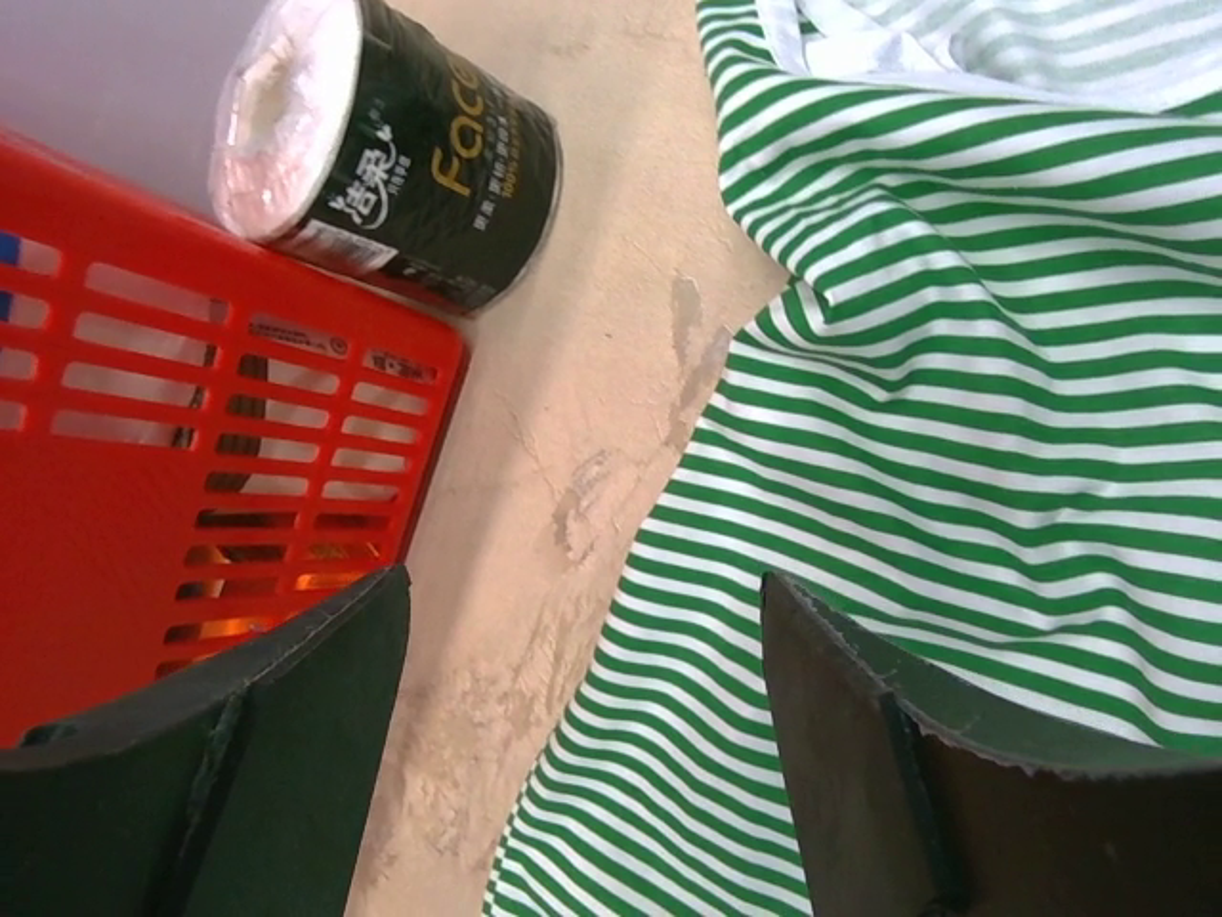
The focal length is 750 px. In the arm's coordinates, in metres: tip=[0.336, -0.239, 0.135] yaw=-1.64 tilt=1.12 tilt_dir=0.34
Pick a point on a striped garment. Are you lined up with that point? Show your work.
Striped garment: at (961, 430)
Where the gripper would land if lowered straight down: (822, 578)
Offset right in the image ≈ 0.048 m
Offset up in the image ≈ 0.040 m
Image right, in the arm's axes = (cos(yaw), sin(yaw)) = (cos(-1.64), sin(-1.64)) = (-0.069, -0.998)
Image up, in the arm's axes = (-sin(yaw), cos(yaw)) = (0.998, -0.069)
Move = offset right × image right + offset up × image up = 0.048 × (-0.069, -0.998) + 0.040 × (0.998, -0.069) = (0.037, -0.051) m
New position = tip + move = (0.336, -0.239) + (0.037, -0.051) = (0.373, -0.290) m
Distance to move = √(0.037² + (-0.051)²) = 0.063 m
Lined up (within 0.02 m)? 0.063 ≥ 0.02, so no
